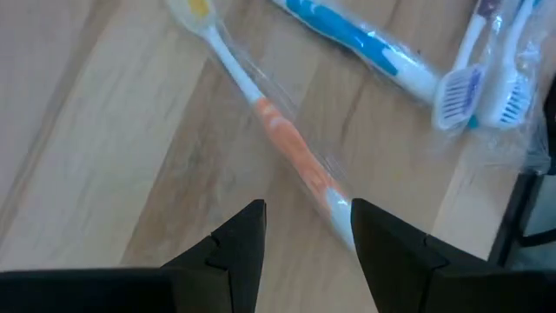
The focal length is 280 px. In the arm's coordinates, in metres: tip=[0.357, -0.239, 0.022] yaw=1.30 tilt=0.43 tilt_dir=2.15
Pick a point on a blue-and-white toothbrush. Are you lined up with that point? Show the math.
Blue-and-white toothbrush: at (365, 43)
Going straight down, the gripper lands at: (285, 197)
Gap right in the image ≈ 0.036 m
Gap up in the image ≈ 0.073 m
Image right, in the arm's axes = (cos(yaw), sin(yaw)) = (cos(1.30), sin(1.30)) = (0.267, 0.964)
Image up, in the arm's axes = (-sin(yaw), cos(yaw)) = (-0.964, 0.267)
Move = gap right × image right + gap up × image up = 0.036 × (0.267, 0.964) + 0.073 × (-0.964, 0.267) = (-0.061, 0.054) m
Target = tip + move = (0.357, -0.239) + (-0.061, 0.054) = (0.296, -0.185) m
Distance to move = √((-0.061)² + 0.054²) = 0.081 m
Lined up (within 0.02 m)? 0.081 ≥ 0.02, so no
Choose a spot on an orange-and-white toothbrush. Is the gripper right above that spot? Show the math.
Orange-and-white toothbrush: at (291, 144)
Going straight down, the gripper lands at: (285, 197)
Gap right in the image ≈ 0.002 m
Gap up in the image ≈ 0.026 m
Image right, in the arm's axes = (cos(yaw), sin(yaw)) = (cos(1.30), sin(1.30)) = (0.267, 0.964)
Image up, in the arm's axes = (-sin(yaw), cos(yaw)) = (-0.964, 0.267)
Move = gap right × image right + gap up × image up = 0.002 × (0.267, 0.964) + 0.026 × (-0.964, 0.267) = (-0.025, 0.009) m
Target = tip + move = (0.357, -0.239) + (-0.025, 0.009) = (0.332, -0.230) m
Distance to move = √((-0.025)² + 0.009²) = 0.027 m
Lined up (within 0.02 m)? 0.027 ≥ 0.02, so no
